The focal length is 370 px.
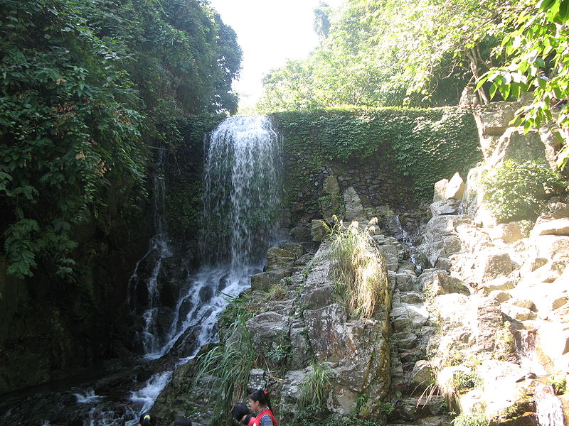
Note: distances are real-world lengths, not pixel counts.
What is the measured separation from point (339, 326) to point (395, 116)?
8619 millimetres

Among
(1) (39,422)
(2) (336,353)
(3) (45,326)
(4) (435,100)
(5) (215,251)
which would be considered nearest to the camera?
(2) (336,353)

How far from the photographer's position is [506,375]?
3645 mm

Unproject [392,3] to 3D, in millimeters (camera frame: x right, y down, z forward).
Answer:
(3182, -6166, 10805)

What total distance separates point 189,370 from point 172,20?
11.7 meters

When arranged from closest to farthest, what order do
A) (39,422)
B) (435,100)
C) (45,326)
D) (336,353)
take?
(336,353) < (39,422) < (45,326) < (435,100)

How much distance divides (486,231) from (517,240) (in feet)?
1.99

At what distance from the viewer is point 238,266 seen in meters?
10.1

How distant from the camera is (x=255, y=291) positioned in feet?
22.9

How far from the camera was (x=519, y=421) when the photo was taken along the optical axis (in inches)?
131

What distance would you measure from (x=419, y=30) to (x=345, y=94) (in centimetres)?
636

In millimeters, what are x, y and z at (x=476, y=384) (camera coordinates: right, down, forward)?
(1940, 1732, 3713)

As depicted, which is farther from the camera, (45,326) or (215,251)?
(215,251)

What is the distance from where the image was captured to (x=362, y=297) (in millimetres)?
4547

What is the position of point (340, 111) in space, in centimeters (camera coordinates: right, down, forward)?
(175, -321, 1157)

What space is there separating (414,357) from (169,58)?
32.8 feet

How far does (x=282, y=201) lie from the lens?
10938mm

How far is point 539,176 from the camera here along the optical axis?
22.7ft

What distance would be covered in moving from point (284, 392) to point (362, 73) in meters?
13.4

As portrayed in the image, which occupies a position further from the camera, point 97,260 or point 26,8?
point 97,260

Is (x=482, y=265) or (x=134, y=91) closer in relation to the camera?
(x=482, y=265)

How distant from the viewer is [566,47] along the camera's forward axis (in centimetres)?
288

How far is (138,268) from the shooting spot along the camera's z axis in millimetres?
9477
